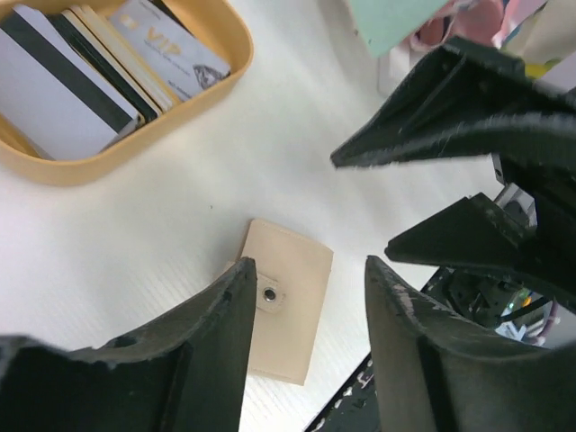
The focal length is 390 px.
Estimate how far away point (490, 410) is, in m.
0.054
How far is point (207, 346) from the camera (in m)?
0.084
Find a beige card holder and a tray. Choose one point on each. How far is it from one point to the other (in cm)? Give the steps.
Beige card holder: at (293, 260), depth ≈ 29.0 cm
Tray: at (209, 17), depth ≈ 31.0 cm
Offset across the image ≈ 20.5 cm
Depth offset = 31.0 - 29.0 = 2.0 cm
Straight-line distance = sqrt(offset across the image^2 + depth offset^2) = sqrt(20.5^2 + 2.0^2) = 20.6 cm
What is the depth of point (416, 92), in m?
0.196
